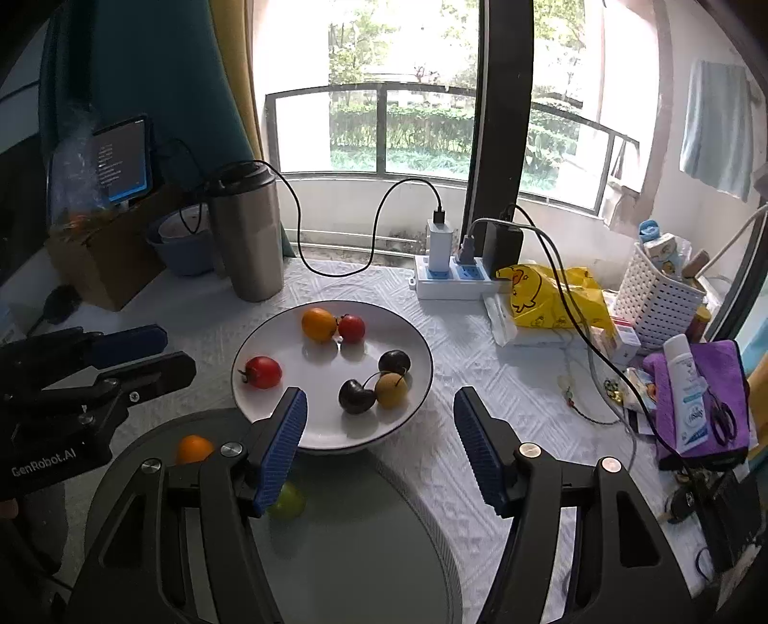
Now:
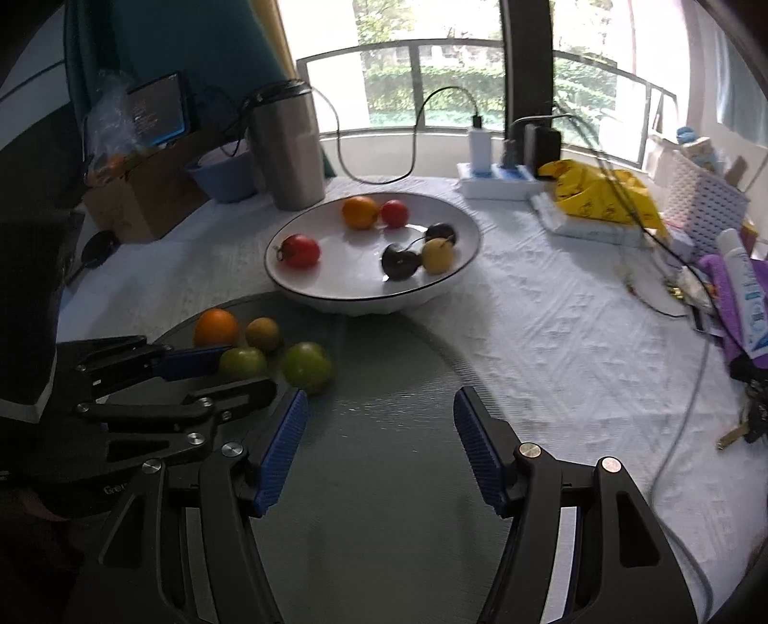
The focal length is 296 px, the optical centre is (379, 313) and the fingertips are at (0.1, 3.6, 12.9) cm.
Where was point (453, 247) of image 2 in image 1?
[406, 378]
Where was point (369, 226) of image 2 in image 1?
[327, 339]
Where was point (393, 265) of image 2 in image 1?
[351, 401]
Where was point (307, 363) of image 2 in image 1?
[283, 502]
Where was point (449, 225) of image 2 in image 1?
[403, 352]
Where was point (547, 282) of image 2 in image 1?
[492, 404]
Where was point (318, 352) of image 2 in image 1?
[292, 490]
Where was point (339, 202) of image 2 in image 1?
[299, 311]
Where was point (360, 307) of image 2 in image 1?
[322, 452]
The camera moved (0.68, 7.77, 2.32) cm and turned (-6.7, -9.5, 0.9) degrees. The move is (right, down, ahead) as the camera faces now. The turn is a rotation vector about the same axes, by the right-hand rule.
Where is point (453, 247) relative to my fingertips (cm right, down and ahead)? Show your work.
Same point in image 1: (406, 378)
Lens distortion: small
With the camera's turn undone = (406, 378) rotated by (6.7, 9.5, -0.9) degrees = (457, 343)
Disparity in y = 343 − 247 = 96 px
Pixels from centre = 343 − 313 = 30 px
Depth = (focal length × move down − pixels from centre × move ahead) / disparity = (296 × 7.77 − 30 × 2.32) / 96 = (2299.92 − 69.6) / 96 = 2230.32 / 96 = 23.2 cm
Right of the camera ≈ 6.0 cm
Down from the camera ≈ -5.4 cm
Offset = (right, down, depth) − fingertips = (6.0, -5.4, 23.2) − (0.1, 3.6, 12.9) = (5.9, -9.0, 10.3) cm
Between the fingers? no
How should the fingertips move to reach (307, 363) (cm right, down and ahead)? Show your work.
Same point in image 1: (283, 502)
Lens distortion: too large to triangulate
Depth ≈ 15.6 cm
Right of the camera = (x − centre x) × depth / focal length = (307 − 379) × 15.6 / 296 = -3.8 cm
Down from the camera = (y − centre y) × depth / focal length = (363 − 313) × 15.6 / 296 = 2.6 cm
Offset = (right, down, depth) − fingertips = (-3.8, 2.6, 15.6) − (0.1, 3.6, 12.9) = (-3.9, -1.0, 2.7) cm
Between the fingers? no
